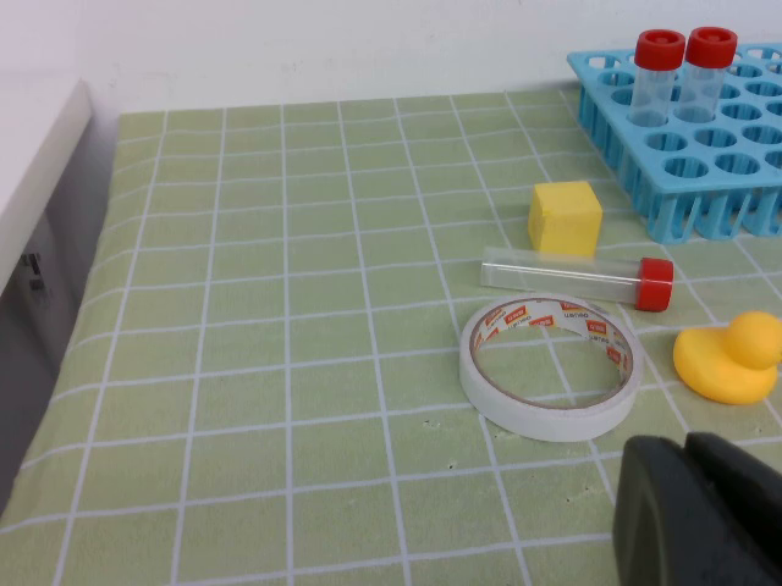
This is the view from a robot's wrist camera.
the red cap at x=656, y=285 len - 3.0 cm.
the red cap at x=656, y=285 measured width - 1.7 cm.
object width the yellow cube at x=562, y=219 - 4.7 cm.
nearer item, the tape roll at x=552, y=368 vs the blue tube rack at x=721, y=147 - The tape roll.
closer one (the yellow rubber duck at x=732, y=354, the yellow cube at x=562, y=219) - The yellow rubber duck.
